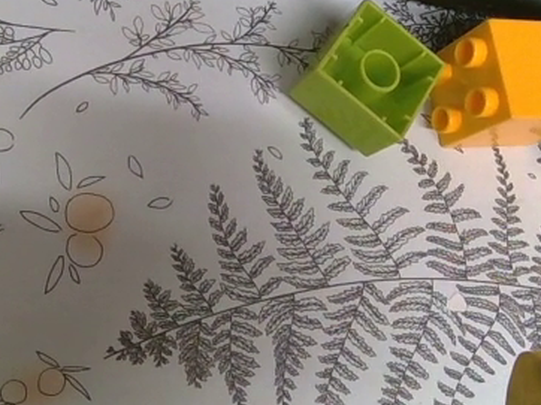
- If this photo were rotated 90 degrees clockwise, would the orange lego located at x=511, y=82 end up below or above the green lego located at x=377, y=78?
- below
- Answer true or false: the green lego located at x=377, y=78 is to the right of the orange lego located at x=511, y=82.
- false
